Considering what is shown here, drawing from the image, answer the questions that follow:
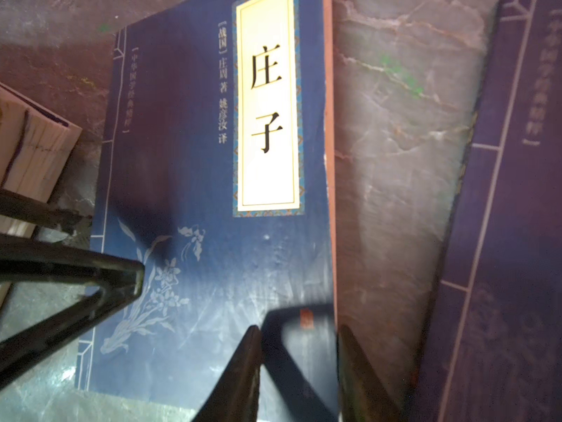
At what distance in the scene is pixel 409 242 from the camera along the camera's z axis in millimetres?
97

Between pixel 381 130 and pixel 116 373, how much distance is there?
168mm

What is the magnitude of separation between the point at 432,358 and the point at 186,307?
0.337ft

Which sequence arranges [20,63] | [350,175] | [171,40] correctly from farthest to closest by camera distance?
[20,63] > [171,40] > [350,175]

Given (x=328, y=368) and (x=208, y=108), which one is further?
(x=208, y=108)

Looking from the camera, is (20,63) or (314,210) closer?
(314,210)

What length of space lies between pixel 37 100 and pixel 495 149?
0.938ft

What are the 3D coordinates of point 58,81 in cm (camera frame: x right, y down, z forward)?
(-16.0, -8.7, 18.3)

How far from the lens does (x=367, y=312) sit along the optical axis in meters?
0.10

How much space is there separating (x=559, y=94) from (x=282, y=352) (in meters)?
0.14

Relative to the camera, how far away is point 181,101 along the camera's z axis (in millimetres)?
126

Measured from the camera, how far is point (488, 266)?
81mm

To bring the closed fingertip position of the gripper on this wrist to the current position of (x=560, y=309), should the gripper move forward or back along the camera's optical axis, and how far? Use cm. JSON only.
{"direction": "back", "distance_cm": 2.3}

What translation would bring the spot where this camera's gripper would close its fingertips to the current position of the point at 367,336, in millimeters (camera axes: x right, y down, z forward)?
(29, 0, 3)

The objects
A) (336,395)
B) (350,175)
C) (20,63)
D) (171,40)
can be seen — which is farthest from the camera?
(20,63)

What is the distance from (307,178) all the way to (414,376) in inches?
3.37

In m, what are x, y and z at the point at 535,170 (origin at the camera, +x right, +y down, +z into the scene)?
(0.093, -0.014, 0.079)

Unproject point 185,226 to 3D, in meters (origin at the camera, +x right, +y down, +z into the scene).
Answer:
(-0.045, 0.007, 0.116)

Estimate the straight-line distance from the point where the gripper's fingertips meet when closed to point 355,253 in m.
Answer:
0.04

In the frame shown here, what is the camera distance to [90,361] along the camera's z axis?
0.426 feet

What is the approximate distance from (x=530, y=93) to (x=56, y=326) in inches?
7.52

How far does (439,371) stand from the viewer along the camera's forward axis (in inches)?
3.26

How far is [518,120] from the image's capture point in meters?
0.08

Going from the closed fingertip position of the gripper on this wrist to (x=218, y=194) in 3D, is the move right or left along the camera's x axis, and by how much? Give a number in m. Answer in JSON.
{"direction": "left", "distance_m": 0.036}

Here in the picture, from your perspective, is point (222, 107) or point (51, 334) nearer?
point (51, 334)

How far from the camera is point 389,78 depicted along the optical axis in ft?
0.35

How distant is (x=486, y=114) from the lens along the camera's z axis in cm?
8.7
